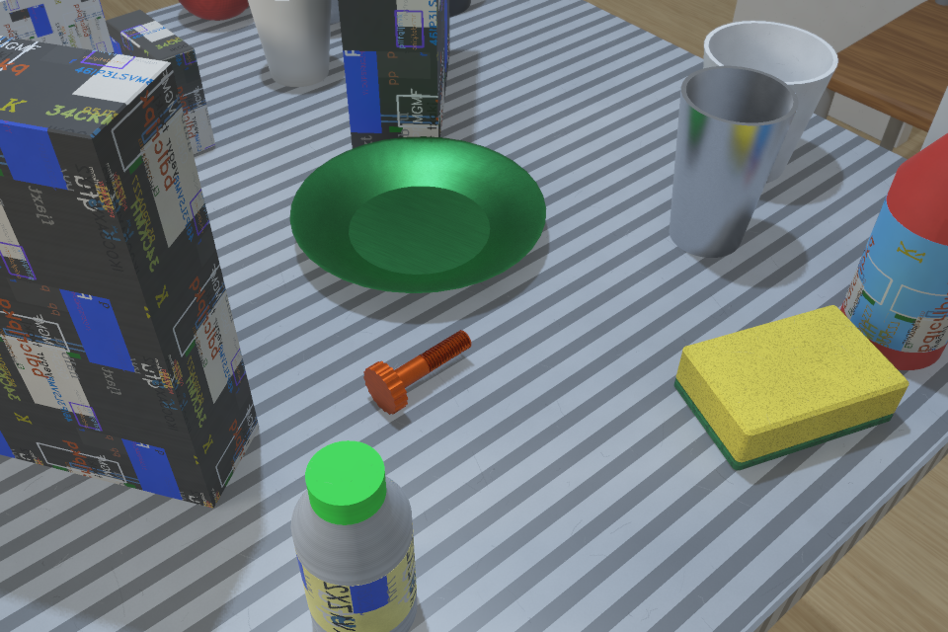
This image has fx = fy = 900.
Question: Quick check: how far is pixel x=197, y=121 from the bolt near x=395, y=382? (Unit: cm) Roughly is fine.
Answer: 30 cm

Question: Is the distance from the camera to the bolt near x=395, y=382 smaller than the distance from the camera to the plate near x=418, y=214? (yes/no)
Answer: Yes

Question: What distance separates the cup near x=725, y=154 from the camera? (Unit: cm) Roughly is fine.
Answer: 53 cm

Question: From the camera's point of view, how much farther is pixel x=59, y=361 than the bottle near x=355, y=543? (Unit: cm) Roughly is fine.
Answer: 5 cm

Question: the depth at pixel x=43, y=39? (Unit: cm) Roughly is fine.
Answer: 71 cm

Question: pixel x=28, y=3 vs pixel x=708, y=28, which is further away
Answer: Pixel x=708, y=28

Question: The cup near x=725, y=154 to pixel x=708, y=28, how far? (Unit: cm) Roughly is fine.
Answer: 227 cm

Question: Distance from camera: which is greater, pixel x=32, y=503 or pixel x=197, y=121?
Answer: Pixel x=197, y=121

